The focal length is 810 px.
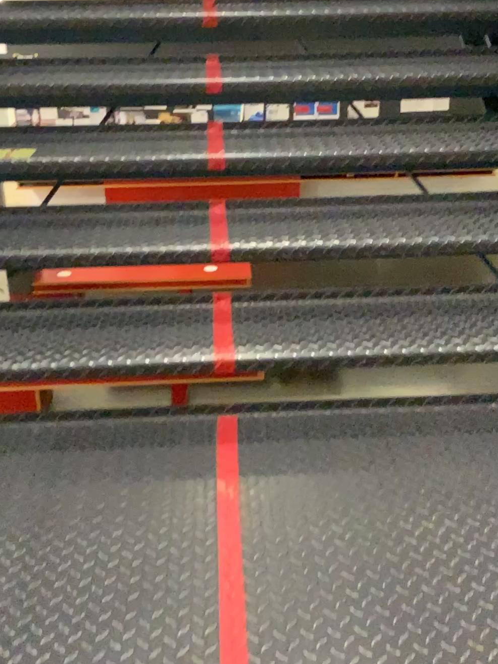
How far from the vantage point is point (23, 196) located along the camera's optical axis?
7.76ft

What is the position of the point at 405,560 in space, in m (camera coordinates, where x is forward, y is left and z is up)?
(1.51, -0.29, -0.42)

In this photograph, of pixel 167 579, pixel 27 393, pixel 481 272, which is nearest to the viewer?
pixel 167 579

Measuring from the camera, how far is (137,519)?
5.32 feet

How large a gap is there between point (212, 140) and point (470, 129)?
2.55 ft

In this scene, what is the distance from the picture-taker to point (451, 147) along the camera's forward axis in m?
2.34

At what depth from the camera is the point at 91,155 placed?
2376mm

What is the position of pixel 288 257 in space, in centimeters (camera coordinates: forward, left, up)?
(218, -11, 20)

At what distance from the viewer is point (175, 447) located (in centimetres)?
186

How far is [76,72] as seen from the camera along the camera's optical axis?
2.63m

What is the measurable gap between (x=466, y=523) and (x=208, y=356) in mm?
685

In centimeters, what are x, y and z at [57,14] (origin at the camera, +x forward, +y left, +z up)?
(287, 69, 115)

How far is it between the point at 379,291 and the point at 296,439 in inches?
20.9

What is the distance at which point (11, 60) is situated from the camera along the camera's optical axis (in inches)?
107

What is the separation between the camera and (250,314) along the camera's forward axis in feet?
6.74

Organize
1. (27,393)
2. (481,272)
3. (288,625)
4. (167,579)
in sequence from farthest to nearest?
(481,272)
(27,393)
(167,579)
(288,625)

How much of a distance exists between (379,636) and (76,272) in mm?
1190

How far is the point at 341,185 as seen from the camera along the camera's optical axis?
7.66 feet

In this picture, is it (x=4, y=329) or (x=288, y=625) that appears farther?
(x=4, y=329)

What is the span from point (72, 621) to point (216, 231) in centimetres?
113

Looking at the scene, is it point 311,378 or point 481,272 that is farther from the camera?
point 481,272

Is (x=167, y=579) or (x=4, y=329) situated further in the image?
(x=4, y=329)

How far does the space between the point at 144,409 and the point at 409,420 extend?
640 mm
